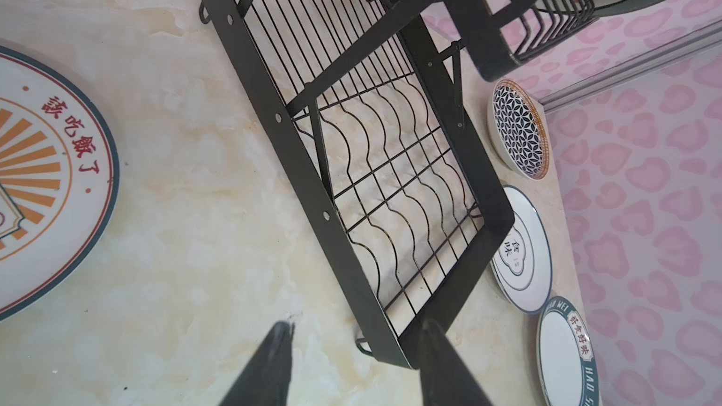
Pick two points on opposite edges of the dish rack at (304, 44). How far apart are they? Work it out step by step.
Real size ≈ 29.5 cm
Edge pixels: (280, 160), (592, 11)
Size in the image = sqrt((592 - 280)^2 + (160 - 11)^2) = 346 px
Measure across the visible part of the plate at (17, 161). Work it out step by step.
Real size ≈ 16.6 cm
Edge pixels: (17, 52), (17, 310)
Size in the image = 310 - 52 = 258 px
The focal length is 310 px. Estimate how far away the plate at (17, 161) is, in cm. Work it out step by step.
Depth = focal length * real size / size in the image = 310 * 16.6 / 258 = 19.9 cm
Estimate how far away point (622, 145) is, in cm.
72.1
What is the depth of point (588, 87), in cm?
77.9
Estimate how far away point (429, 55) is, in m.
0.460
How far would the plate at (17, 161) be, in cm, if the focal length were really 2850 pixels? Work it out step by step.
Depth = focal length * real size / size in the image = 2850 * 16.6 / 258 = 183.4 cm
